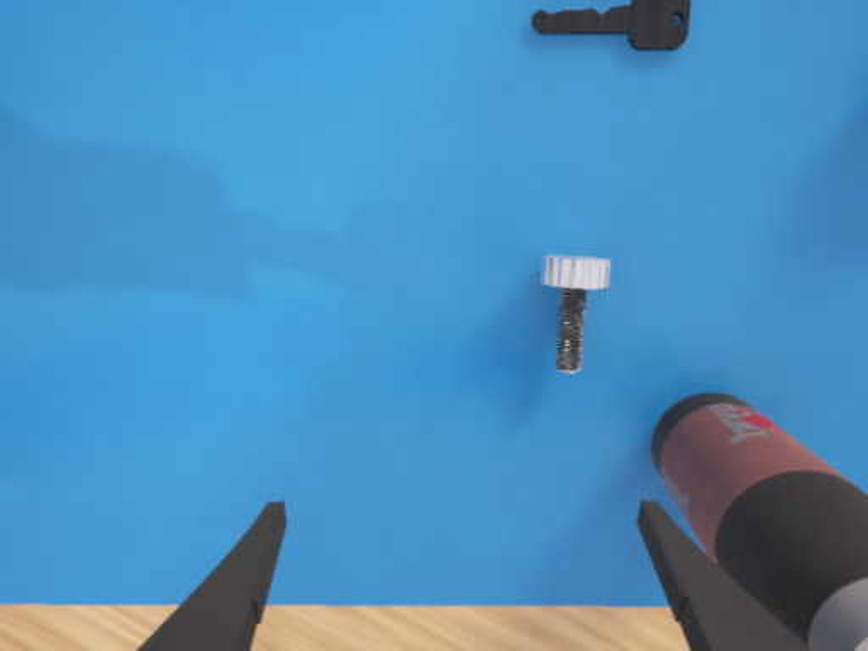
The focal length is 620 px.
State the distance between the gripper fingertips and the key. [mm] Leave out the unit. -> 173
what's the forward distance to the bolt from the fingertips along the approach axis
[mm] Leave out the unit. -> 77
How distant is point (656, 404) from the gripper fingertips in mm? Leave out the unit. -> 112
How far apart are the fingertips and the bottle in mm? Leave out the unit. -> 76
